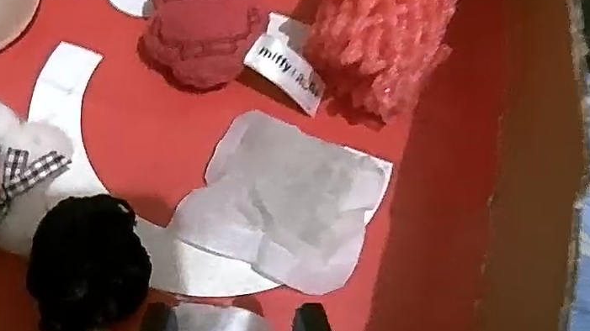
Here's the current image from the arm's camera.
With x increasing to the right across the image, is the x-coordinate of the black fuzzy ball greater than that of the flat white pouch? -> No.
To get the paper tag near x=286, y=64 sliding away from the black fuzzy ball, which side of it do I hit, right or left, camera view? -> Left.
Would the right arm have the shorter reach to the red MINISO bag near x=446, y=198, if arms stood at the photo's left and right edges? -> Yes.
If the photo is revealed on screen with an upward wipe, which of the flat white pouch or the black fuzzy ball shows up first? -> The black fuzzy ball.
Suppose the image is rotated 180 degrees. Which of the paper tag near x=286, y=64 or the flat white pouch would end up nearer the bottom edge? -> The paper tag.
